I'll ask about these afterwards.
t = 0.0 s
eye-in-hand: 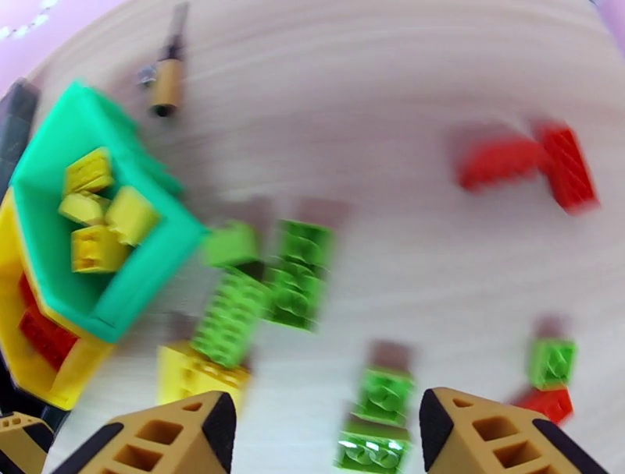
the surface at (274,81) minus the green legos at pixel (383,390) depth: 1.9 inches
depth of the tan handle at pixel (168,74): 9.2 inches
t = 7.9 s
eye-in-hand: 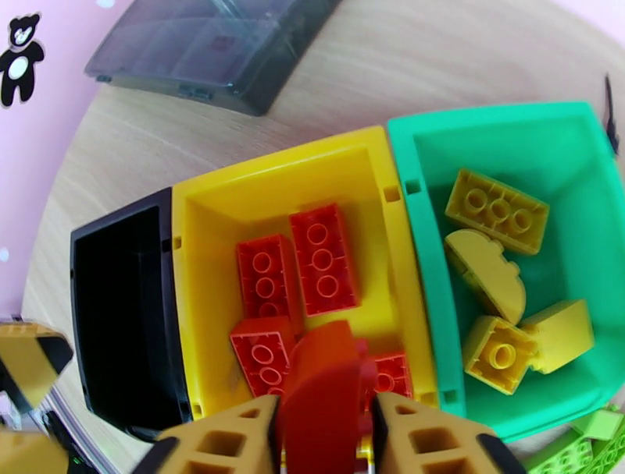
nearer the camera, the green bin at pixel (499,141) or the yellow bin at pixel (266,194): The green bin
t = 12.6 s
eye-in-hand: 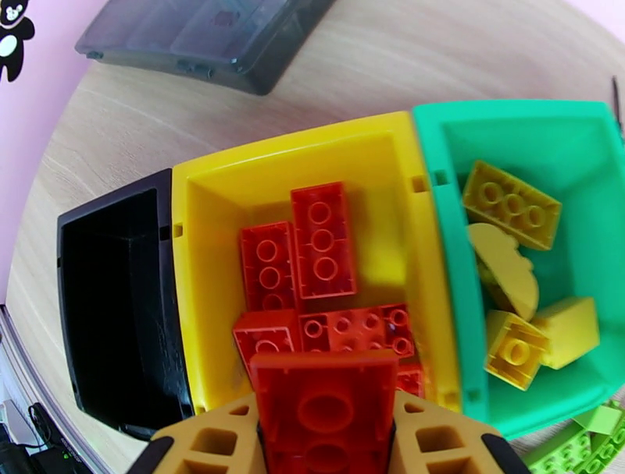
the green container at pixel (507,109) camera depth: 4.8 inches
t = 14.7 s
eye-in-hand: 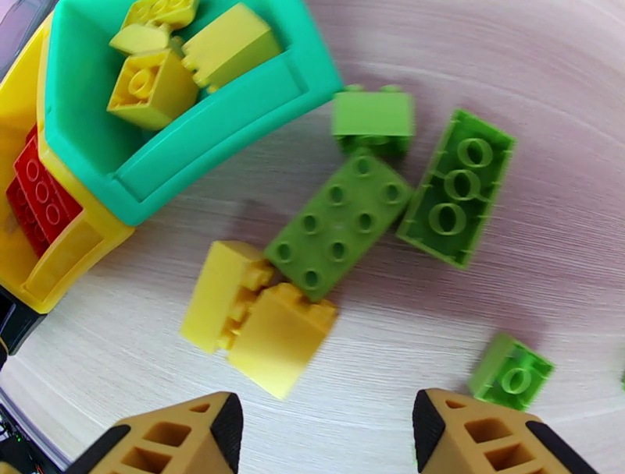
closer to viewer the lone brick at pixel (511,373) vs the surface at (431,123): The lone brick at pixel (511,373)
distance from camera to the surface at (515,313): 5.5 inches
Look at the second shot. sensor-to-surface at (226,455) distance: 2.7 inches
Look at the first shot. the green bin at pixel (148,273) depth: 7.7 inches
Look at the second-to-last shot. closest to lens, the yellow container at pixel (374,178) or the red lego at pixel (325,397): The red lego
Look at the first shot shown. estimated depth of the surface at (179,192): 9.2 inches
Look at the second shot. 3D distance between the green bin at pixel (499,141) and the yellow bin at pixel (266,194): 5.2 inches
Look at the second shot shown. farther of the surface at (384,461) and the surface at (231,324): The surface at (231,324)
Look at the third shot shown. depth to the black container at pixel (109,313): 8.4 inches
